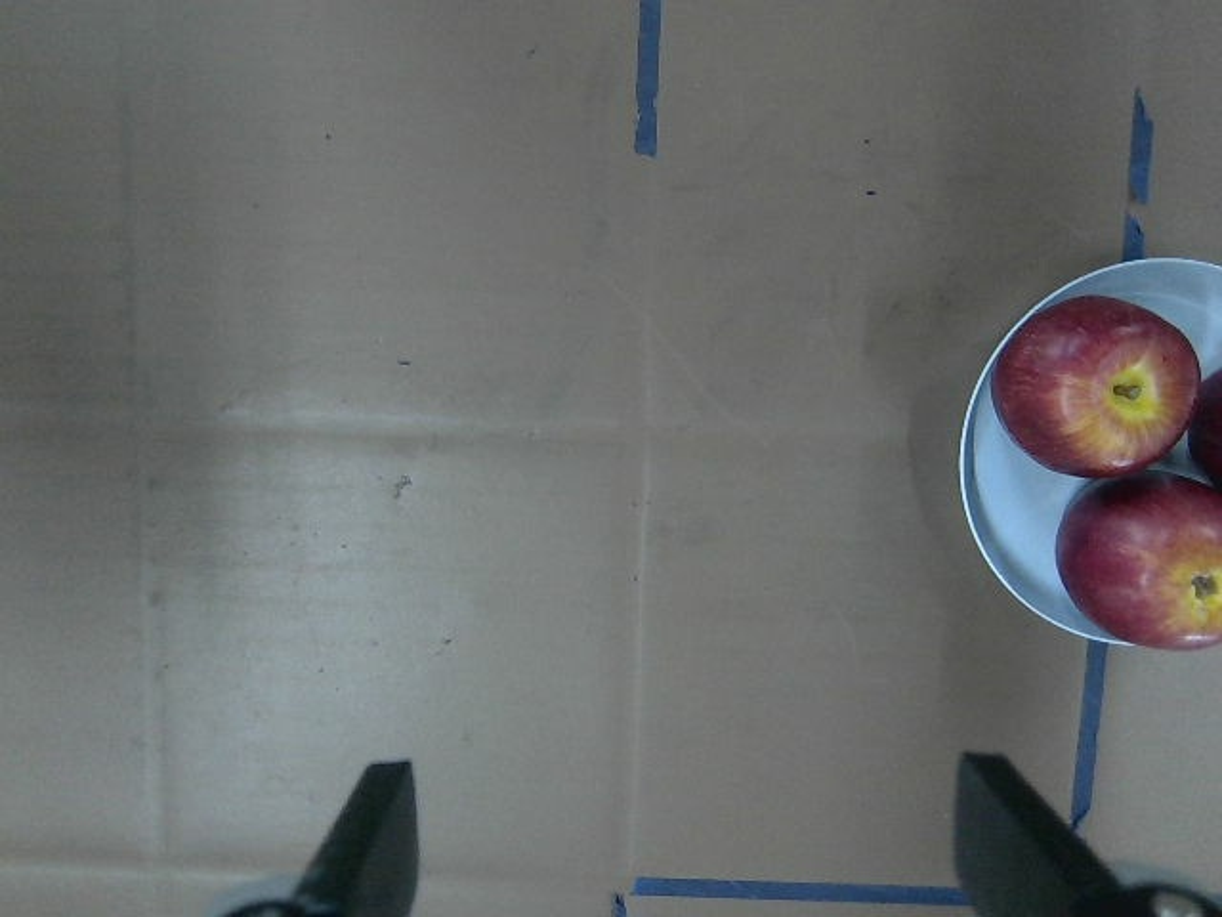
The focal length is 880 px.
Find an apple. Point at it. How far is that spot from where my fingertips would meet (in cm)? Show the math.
Where the fingertips would meet: pixel (682, 784), depth ≈ 16.0 cm
Apple: pixel (1096, 377), depth ≈ 35.8 cm
Ahead = object depth − fingertip depth = 35.8 − 16.0 = 19.8 cm
Right of the fingertips ≈ 18.2 cm
Down from the fingertips ≈ -9.1 cm
Total distance = √(ahead² + right² + down²) = √(19.8² + 18.2² + (-9.1)²) = 28.4 cm
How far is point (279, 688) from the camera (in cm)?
44.8
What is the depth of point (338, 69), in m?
0.415
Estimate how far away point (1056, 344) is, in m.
0.365
